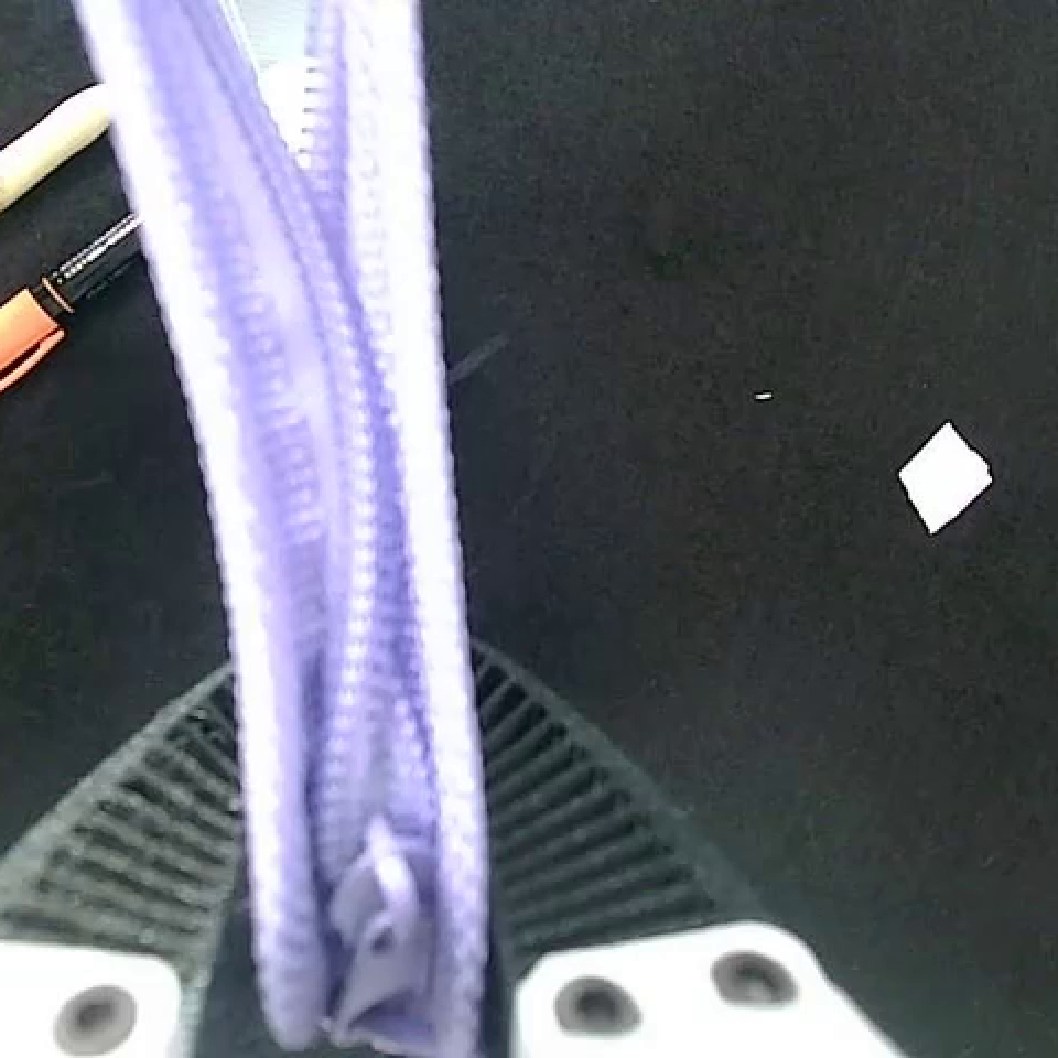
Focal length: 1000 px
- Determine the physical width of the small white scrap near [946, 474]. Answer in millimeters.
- Probably around 24 mm.
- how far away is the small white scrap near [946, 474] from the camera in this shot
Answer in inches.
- The camera is 10.8 in from the small white scrap near [946, 474].
